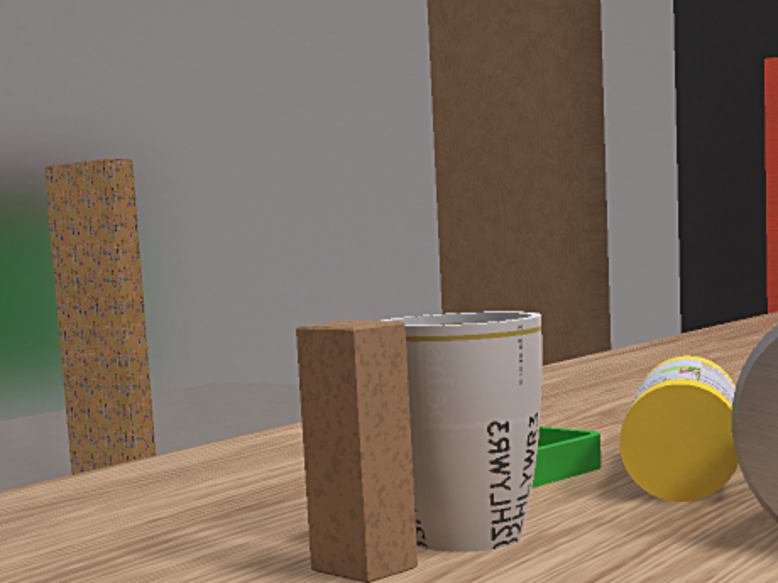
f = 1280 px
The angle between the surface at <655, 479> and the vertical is 0 deg.
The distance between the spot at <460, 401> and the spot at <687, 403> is 10 centimetres.
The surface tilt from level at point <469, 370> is 88 deg.
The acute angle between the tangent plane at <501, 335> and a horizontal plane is 89 deg.
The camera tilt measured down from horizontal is 3 deg.
